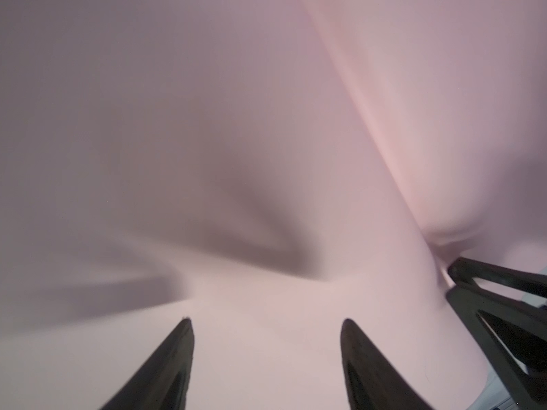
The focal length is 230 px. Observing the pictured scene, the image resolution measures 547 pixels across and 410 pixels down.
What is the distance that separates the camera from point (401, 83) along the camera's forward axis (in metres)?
0.111

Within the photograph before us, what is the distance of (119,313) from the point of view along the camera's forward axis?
3.85 inches

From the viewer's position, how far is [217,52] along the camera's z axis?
81 millimetres

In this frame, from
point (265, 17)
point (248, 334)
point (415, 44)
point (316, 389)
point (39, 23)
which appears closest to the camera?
point (39, 23)

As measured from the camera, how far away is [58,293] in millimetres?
86

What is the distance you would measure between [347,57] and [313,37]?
18 millimetres

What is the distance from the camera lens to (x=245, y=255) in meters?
0.114

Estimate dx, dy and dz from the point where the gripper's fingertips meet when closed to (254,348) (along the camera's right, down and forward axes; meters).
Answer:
(-0.009, 0.028, 0.040)

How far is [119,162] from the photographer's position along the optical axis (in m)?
0.080

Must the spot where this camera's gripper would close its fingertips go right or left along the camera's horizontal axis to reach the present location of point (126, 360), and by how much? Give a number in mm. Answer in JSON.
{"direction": "left", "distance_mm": 65}

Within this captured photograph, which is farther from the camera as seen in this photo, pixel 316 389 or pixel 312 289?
pixel 316 389

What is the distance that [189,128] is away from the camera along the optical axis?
0.280 feet

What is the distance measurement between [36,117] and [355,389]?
0.133 metres

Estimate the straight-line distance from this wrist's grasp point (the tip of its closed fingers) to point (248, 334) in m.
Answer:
0.041

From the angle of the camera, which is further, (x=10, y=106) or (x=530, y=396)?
(x=530, y=396)

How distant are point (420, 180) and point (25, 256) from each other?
185 millimetres

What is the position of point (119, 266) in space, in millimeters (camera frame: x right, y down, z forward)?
(-61, 23, 92)

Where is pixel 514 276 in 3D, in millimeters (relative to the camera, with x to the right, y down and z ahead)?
(153, 42, 149)

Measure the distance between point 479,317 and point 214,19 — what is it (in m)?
0.202

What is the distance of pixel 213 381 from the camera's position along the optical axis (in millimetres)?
130

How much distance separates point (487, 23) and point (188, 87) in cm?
15.6

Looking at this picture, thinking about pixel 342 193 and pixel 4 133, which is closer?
pixel 4 133

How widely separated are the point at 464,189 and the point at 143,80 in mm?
191

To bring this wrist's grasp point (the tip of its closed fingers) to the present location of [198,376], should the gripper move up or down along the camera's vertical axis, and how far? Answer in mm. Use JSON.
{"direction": "down", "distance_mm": 37}

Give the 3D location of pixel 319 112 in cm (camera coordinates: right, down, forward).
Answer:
(2.0, -3.8, 10.2)

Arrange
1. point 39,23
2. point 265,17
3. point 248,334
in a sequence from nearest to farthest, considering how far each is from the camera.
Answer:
1. point 39,23
2. point 265,17
3. point 248,334

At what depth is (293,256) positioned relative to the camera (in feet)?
0.413
